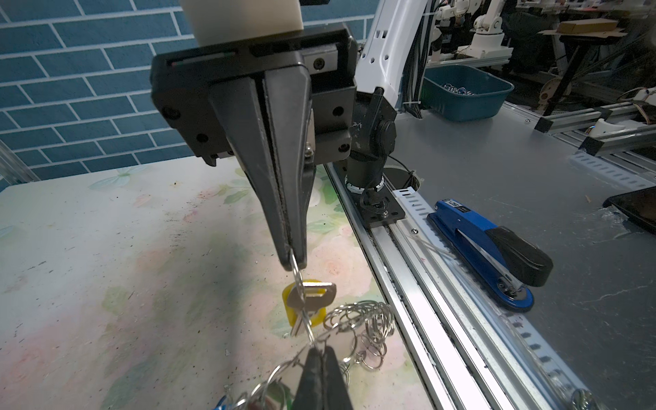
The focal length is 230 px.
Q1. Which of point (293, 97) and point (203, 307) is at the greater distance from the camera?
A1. Point (203, 307).

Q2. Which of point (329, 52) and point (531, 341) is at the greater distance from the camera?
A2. Point (531, 341).

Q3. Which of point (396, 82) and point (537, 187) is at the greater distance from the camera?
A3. Point (537, 187).

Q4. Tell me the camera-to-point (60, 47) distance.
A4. About 17.6 inches.

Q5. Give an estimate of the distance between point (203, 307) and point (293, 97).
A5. About 10.7 inches.

